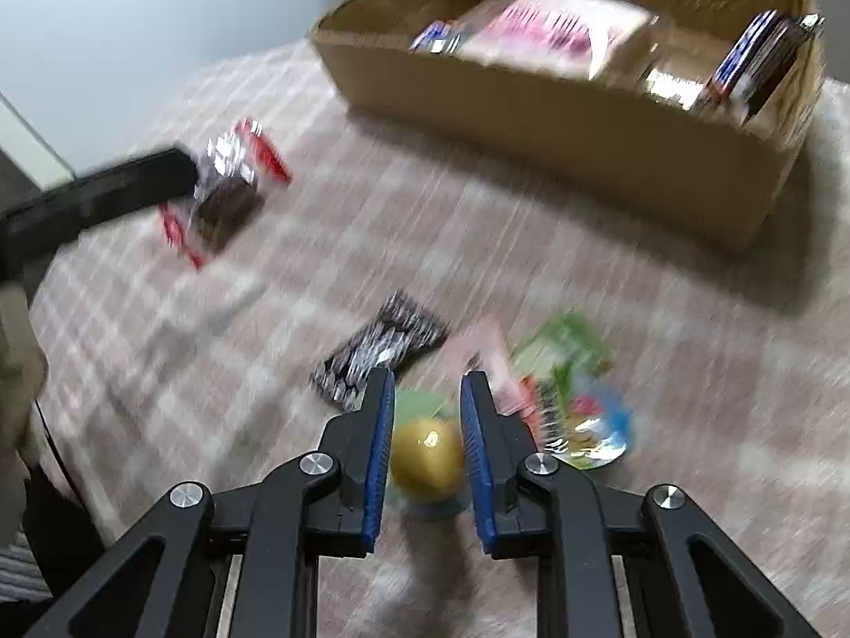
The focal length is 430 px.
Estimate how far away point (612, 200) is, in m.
0.165
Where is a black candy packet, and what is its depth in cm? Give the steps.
Location: (402, 328)
Edges: (329, 401), (426, 309)
Apparent span = √((426 − 329)² + (401 − 309)²) = 134 px
Physical span ≈ 5.2 cm
Distance from the camera = focal length × physical span / apparent span = 430 × 5.2 / 134 = 16.7 cm
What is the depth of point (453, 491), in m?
0.119
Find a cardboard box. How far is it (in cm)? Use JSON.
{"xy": [712, 180], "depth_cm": 11.2}
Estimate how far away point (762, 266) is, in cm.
12.7
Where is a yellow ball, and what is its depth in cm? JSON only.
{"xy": [425, 459], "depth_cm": 11.9}
